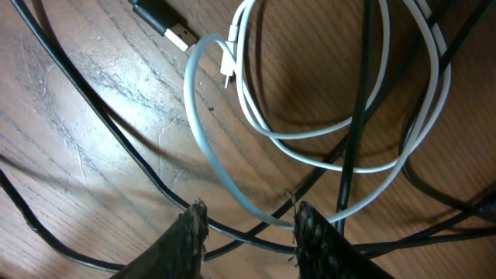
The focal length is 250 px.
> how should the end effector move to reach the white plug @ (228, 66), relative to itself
left 10 mm, then up 50 mm, then forward 68 mm
